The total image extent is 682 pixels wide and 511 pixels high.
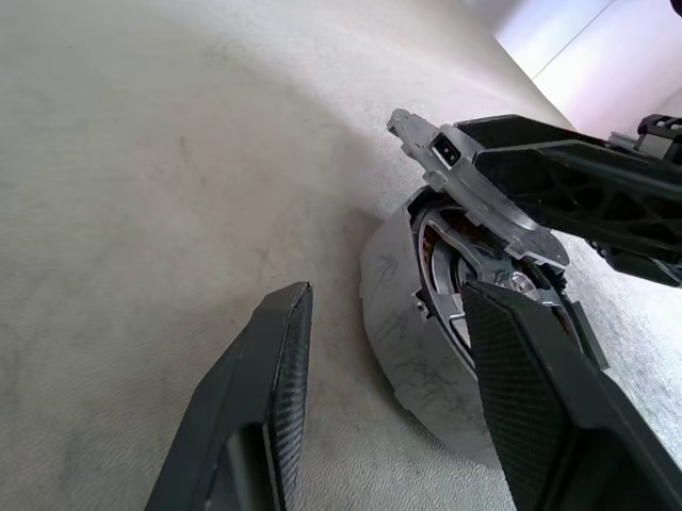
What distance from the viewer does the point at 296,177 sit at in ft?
0.54

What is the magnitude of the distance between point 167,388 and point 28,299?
34 mm

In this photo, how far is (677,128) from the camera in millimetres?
150

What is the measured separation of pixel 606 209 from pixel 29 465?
14.8 cm

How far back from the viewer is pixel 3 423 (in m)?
0.07

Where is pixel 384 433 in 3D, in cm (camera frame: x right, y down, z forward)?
(1.1, 4.7, 11.1)

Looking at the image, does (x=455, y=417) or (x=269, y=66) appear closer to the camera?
(x=455, y=417)

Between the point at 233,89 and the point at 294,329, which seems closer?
the point at 294,329

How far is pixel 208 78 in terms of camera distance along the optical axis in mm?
172

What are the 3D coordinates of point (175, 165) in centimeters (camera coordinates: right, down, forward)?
(-5.3, -2.9, 13.2)

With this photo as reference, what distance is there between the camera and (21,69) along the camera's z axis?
0.12 m

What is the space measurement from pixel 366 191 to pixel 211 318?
100 millimetres

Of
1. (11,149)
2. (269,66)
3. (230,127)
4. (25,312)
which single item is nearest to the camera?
(25,312)

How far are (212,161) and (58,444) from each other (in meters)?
0.10

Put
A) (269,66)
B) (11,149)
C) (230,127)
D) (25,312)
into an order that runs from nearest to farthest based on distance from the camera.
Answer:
1. (25,312)
2. (11,149)
3. (230,127)
4. (269,66)

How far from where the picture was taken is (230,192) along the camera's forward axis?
138mm

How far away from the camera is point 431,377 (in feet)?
0.36

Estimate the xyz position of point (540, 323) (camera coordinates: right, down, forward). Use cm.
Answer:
(3.6, 1.2, 7.5)

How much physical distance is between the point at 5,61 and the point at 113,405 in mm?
109

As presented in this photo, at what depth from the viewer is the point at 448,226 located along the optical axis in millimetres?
139

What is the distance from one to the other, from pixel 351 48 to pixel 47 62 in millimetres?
194

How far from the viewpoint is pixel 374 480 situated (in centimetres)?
10.2
